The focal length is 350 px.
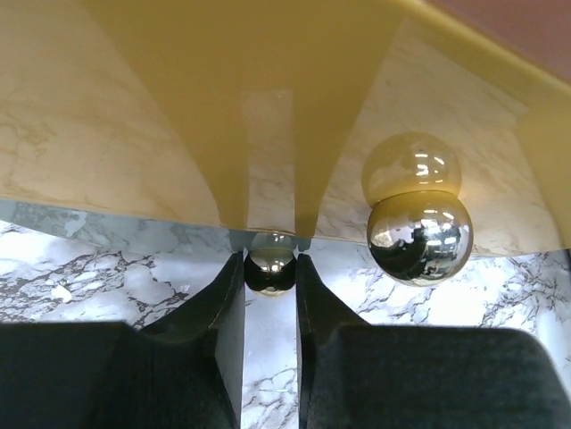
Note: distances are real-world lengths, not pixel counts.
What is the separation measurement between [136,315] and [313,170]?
0.443 feet

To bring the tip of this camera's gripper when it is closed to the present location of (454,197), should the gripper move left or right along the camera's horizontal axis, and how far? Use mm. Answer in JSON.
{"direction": "right", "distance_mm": 46}

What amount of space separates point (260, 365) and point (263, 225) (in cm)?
10.8

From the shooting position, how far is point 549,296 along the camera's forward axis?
338mm

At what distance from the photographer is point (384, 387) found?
3.1 cm

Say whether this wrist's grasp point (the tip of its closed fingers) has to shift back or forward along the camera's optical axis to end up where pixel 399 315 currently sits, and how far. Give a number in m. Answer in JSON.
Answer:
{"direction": "forward", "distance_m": 0.097}

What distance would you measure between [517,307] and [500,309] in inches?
0.97

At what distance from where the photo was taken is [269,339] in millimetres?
195

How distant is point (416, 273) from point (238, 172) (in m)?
0.046

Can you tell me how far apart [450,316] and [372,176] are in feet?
0.763

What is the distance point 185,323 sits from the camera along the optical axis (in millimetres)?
77

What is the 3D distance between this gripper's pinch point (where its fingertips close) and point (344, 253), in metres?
0.099

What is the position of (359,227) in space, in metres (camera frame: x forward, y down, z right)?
(0.116, 0.003, 0.023)

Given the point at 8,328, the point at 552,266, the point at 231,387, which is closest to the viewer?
the point at 8,328

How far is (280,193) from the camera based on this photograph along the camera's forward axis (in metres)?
0.090

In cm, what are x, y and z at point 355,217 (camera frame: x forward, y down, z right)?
(10.6, 0.0, 2.0)

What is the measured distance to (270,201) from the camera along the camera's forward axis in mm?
95

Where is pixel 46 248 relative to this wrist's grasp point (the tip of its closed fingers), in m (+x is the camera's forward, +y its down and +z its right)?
(0.010, -0.005, -0.105)

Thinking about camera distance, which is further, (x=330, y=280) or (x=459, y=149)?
(x=330, y=280)

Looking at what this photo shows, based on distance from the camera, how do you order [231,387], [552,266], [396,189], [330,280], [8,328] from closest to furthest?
[8,328], [231,387], [396,189], [330,280], [552,266]

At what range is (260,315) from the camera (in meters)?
0.194

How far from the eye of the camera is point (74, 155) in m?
0.072

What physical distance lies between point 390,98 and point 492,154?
0.030 metres

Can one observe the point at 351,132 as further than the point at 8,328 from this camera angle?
Yes

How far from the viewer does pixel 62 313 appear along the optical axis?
0.156 meters

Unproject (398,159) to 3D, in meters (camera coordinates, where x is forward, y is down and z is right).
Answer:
(0.073, -0.012, 0.023)

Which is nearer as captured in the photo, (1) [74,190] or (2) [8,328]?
(2) [8,328]
